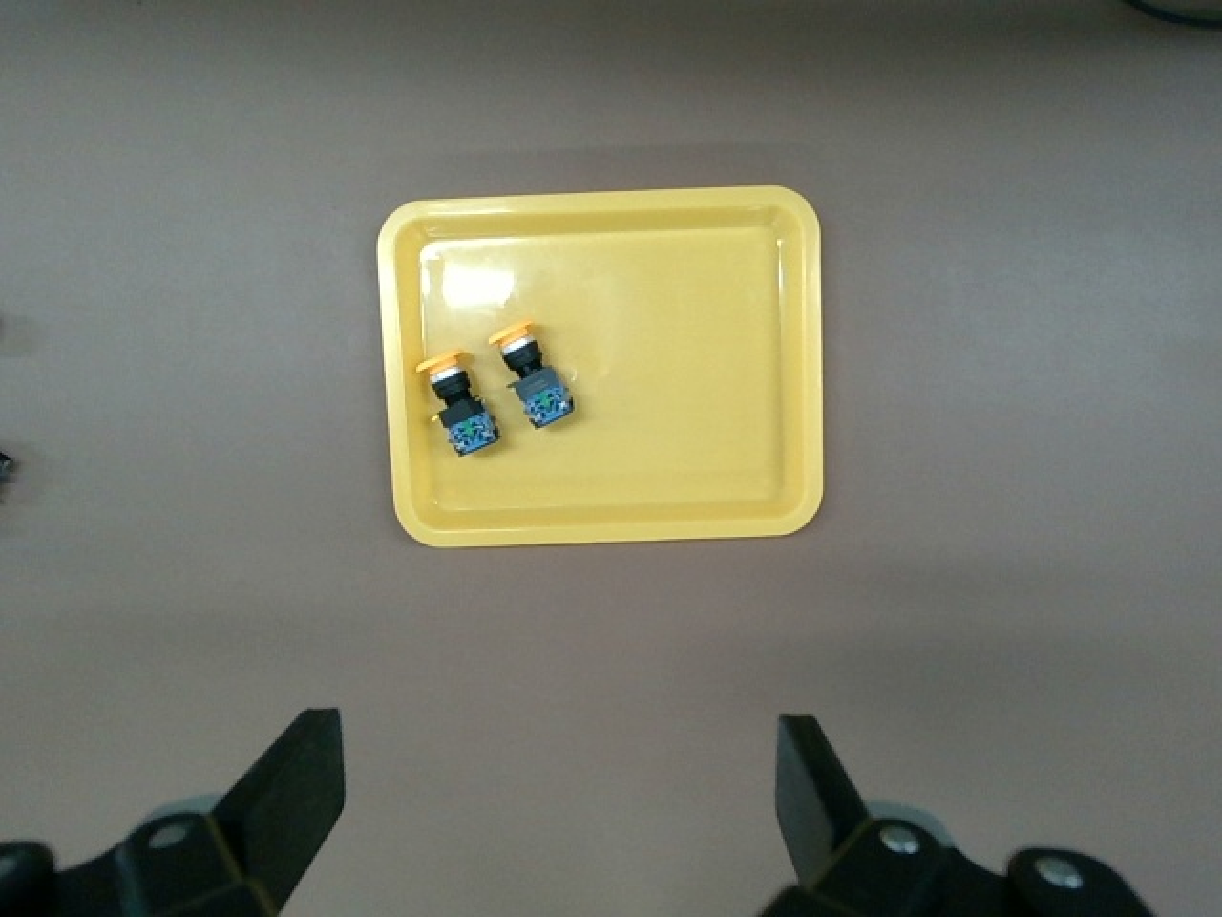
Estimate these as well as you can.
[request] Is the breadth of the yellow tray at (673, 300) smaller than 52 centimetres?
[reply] Yes
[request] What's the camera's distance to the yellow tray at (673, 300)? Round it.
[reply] Approx. 59 centimetres
